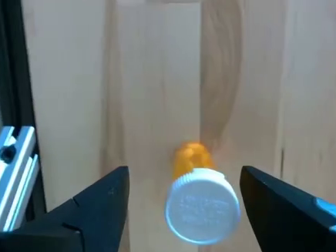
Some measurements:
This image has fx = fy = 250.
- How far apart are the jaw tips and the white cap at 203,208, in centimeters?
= 2.7
